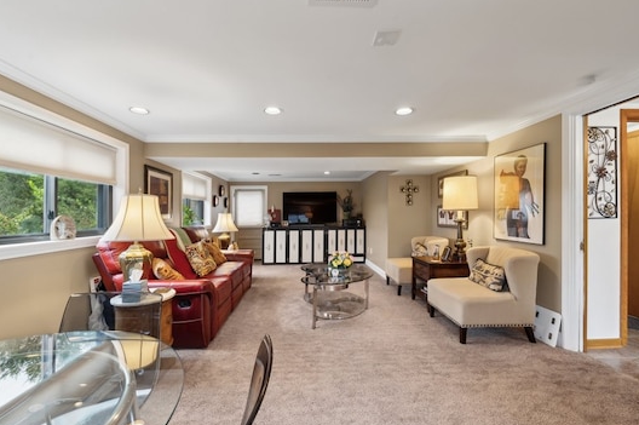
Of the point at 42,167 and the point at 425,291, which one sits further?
the point at 425,291

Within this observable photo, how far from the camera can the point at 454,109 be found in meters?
2.77

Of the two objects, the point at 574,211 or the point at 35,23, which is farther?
the point at 574,211

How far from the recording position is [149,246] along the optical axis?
336 cm

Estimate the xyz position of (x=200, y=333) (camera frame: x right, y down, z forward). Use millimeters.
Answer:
(-1064, 1089, 2611)

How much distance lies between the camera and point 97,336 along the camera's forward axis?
65.6 inches

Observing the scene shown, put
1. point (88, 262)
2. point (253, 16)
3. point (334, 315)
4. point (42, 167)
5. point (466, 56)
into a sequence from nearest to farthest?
1. point (253, 16)
2. point (466, 56)
3. point (42, 167)
4. point (88, 262)
5. point (334, 315)

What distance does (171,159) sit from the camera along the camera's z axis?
12.8 feet

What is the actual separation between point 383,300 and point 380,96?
9.05 feet

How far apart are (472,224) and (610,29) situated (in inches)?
110

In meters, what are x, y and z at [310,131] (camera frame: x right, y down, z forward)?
(-0.10, -0.95, 3.53)

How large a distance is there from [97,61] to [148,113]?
39.4 inches

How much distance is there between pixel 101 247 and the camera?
2.73 metres

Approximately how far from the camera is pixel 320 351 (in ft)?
8.33

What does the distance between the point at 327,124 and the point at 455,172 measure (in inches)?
96.3

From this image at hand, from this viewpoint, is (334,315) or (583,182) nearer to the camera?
(583,182)

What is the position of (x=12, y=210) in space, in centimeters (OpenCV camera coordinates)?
(-230, -1, 225)

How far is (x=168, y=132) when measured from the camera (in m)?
3.60

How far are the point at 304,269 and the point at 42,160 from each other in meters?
2.85

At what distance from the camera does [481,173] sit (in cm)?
389

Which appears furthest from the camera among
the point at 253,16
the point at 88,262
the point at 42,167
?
the point at 88,262

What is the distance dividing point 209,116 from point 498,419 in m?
3.33

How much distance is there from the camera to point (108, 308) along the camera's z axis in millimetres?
2182
